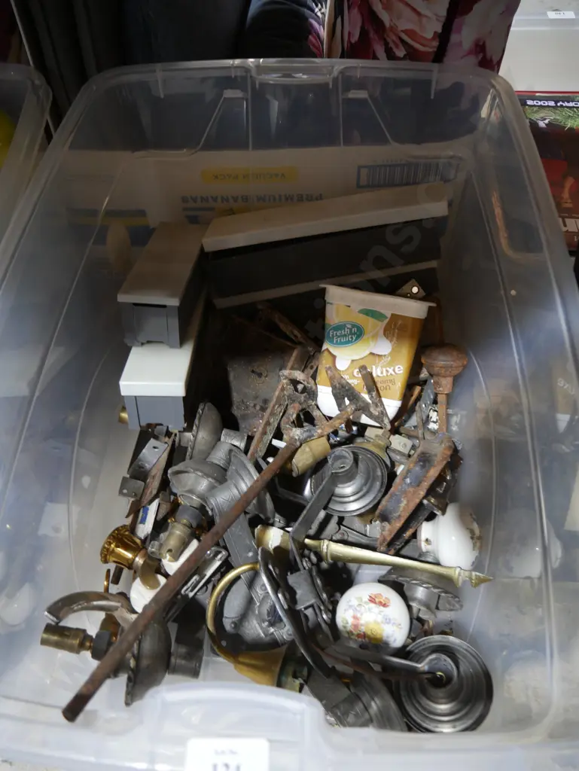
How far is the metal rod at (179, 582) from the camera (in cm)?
44.7
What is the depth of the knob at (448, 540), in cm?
50.5
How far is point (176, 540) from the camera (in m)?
0.49
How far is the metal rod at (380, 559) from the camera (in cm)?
48.5
